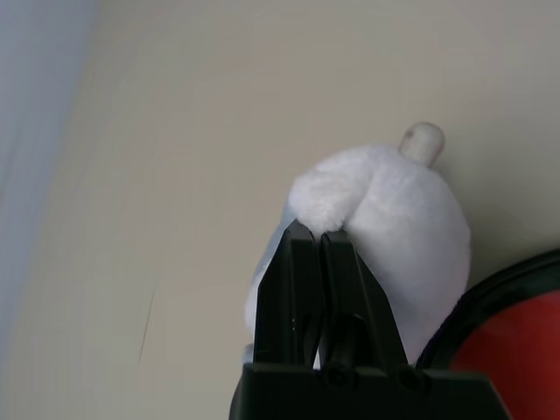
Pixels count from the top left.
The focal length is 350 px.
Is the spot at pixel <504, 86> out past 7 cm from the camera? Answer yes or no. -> Yes.
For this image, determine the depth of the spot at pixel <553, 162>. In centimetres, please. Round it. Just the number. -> 15
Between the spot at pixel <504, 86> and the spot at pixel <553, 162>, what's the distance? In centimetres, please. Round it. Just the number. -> 5
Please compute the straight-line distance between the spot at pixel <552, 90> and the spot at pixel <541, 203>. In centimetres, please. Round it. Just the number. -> 5
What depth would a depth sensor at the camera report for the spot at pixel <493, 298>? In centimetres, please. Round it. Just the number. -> 15
